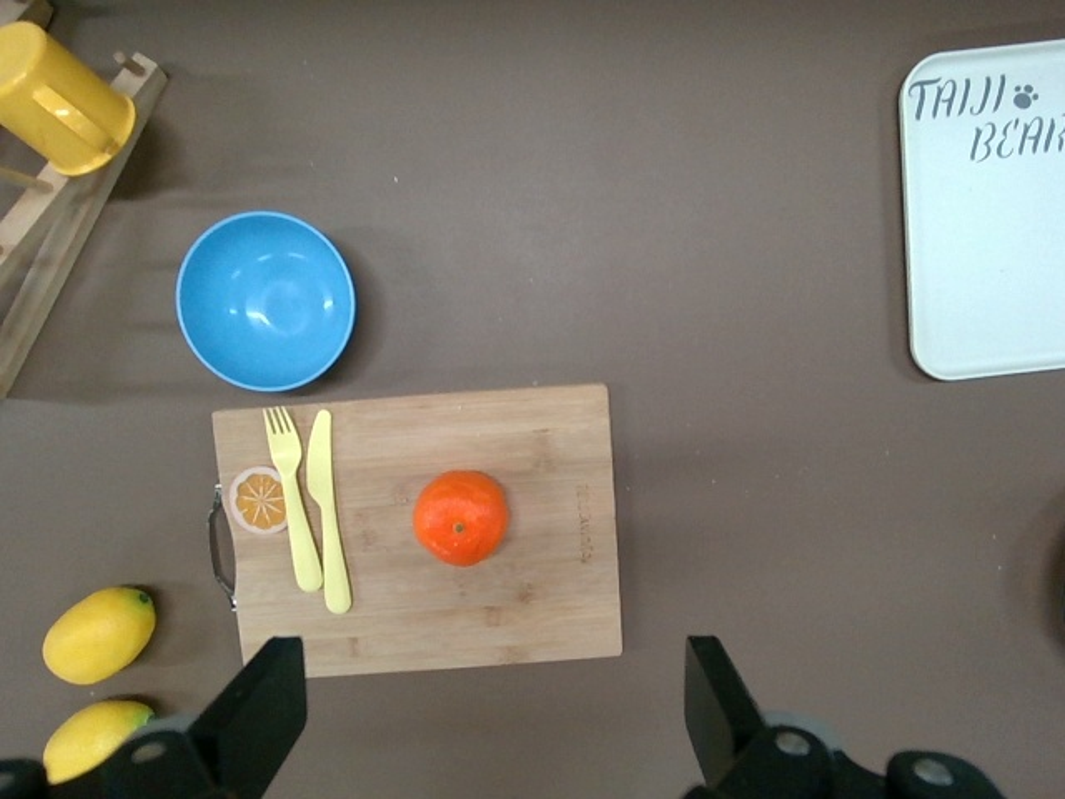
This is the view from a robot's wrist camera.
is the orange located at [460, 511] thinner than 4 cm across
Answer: no
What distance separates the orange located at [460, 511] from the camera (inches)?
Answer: approx. 18.8 in
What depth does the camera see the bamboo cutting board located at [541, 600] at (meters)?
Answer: approx. 0.544 m
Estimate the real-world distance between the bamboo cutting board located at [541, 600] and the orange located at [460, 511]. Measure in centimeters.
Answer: approx. 12.4 cm
